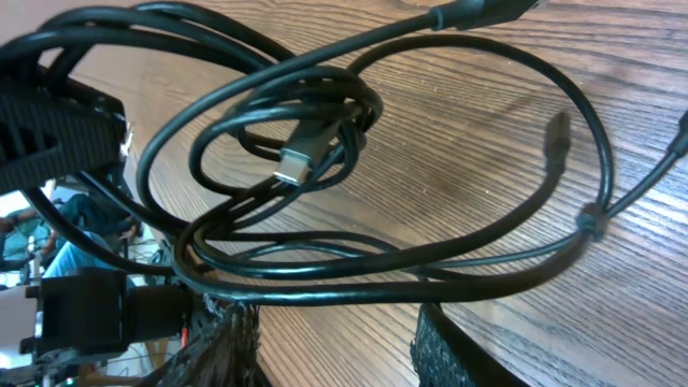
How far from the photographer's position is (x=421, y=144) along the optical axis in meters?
0.24

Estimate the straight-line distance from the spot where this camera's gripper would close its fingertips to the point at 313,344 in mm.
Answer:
230

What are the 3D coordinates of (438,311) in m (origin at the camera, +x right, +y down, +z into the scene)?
(0.024, 0.029, 0.085)

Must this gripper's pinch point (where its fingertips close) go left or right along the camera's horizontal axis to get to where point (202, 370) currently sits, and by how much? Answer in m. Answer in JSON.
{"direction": "left", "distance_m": 0.023}

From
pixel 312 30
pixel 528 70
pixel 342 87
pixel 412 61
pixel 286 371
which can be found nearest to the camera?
pixel 342 87

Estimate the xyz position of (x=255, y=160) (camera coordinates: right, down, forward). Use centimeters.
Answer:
(-9.8, -3.5, 40.1)

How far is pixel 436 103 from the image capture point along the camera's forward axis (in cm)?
23.8

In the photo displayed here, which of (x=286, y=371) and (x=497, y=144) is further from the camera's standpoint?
(x=286, y=371)

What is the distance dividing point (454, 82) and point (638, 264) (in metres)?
0.14

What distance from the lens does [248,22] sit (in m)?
0.45

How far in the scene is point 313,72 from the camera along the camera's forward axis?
10.2 cm

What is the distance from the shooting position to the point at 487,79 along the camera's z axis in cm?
21.4

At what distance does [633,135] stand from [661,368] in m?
0.10

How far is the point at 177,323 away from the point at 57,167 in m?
0.35

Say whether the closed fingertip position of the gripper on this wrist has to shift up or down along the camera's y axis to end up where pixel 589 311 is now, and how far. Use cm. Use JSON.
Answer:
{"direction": "down", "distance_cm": 2.3}

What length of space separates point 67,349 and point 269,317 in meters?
0.18

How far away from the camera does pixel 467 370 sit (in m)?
0.06

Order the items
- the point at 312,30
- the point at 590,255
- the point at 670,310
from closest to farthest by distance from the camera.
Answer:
the point at 670,310, the point at 590,255, the point at 312,30

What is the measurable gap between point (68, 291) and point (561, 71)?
43.0cm

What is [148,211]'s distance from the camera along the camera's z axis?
0.13 metres

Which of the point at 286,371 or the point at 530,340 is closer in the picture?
the point at 530,340

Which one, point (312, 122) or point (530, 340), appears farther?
point (530, 340)

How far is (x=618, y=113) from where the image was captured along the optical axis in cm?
16.5

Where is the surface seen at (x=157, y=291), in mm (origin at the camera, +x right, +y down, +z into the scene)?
(-208, 114, 394)

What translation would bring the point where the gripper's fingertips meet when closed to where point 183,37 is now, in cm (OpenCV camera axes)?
(-4.5, -7.9, 0.4)

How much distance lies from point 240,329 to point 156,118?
2.399 feet

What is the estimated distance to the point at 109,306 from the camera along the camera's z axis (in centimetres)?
34.1
